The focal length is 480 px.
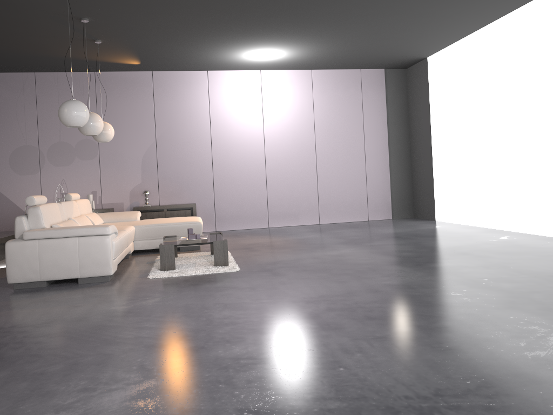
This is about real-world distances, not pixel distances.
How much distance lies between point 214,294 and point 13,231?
17.3 feet

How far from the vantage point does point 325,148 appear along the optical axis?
931 cm

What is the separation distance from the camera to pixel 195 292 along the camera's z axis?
3.91 metres

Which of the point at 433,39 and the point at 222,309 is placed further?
the point at 433,39

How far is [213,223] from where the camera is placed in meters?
8.91

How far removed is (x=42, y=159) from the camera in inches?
330

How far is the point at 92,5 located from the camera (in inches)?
216

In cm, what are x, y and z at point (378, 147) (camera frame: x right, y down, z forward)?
(202, -73, 950)

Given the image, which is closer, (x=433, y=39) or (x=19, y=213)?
(x=433, y=39)

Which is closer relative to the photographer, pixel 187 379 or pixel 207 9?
pixel 187 379

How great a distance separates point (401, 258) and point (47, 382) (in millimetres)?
3661

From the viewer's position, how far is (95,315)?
334 cm

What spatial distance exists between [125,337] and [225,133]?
21.1 feet

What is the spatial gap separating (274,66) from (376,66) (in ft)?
6.64

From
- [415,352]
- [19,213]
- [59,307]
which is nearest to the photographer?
[415,352]

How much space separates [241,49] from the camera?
7.64m

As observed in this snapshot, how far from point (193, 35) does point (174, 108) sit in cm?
226

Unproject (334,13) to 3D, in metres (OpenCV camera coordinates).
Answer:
(0.74, -2.20, 6.17)

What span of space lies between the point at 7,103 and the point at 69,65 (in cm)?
136

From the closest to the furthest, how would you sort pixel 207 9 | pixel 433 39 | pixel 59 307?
pixel 59 307
pixel 207 9
pixel 433 39

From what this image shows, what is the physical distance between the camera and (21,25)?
6028mm

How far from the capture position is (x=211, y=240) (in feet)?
16.9

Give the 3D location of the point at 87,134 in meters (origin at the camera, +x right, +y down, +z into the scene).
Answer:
(-2.31, -0.61, 5.84)
